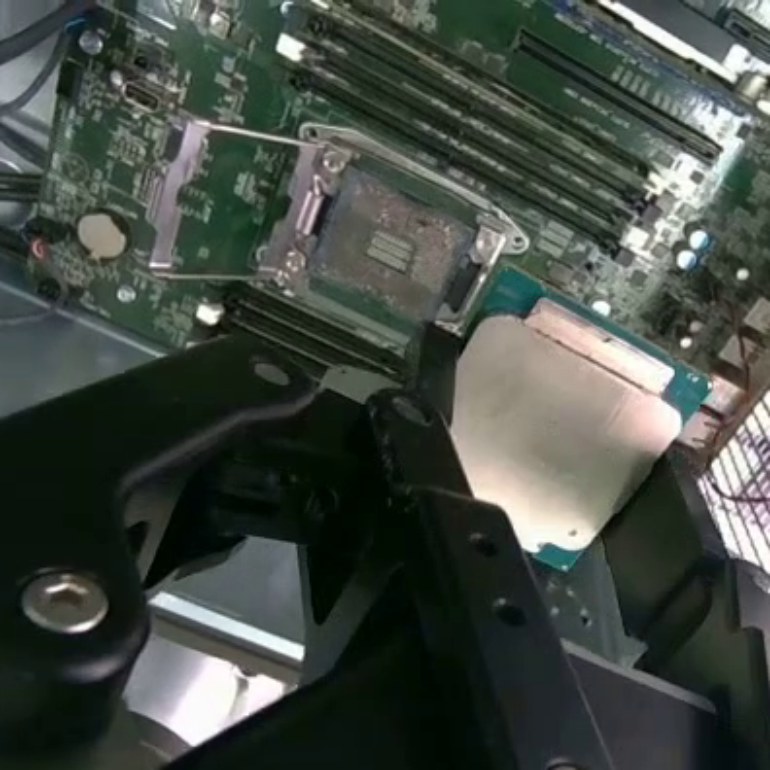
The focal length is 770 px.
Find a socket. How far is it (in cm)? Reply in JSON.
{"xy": [378, 242], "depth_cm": 32.7}
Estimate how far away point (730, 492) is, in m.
0.31
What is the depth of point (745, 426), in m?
0.33
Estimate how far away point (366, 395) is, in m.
0.12
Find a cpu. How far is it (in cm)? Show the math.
Location: (557, 417)
Endpoints: (457, 369), (642, 480)
Apparent size = sqrt((642 - 457)**2 + (480 - 369)**2) = 216 px
Real size ~ 4.2 cm
Depth = focal length * real size / apparent size = 770 * 4.2 / 216 = 15.0 cm
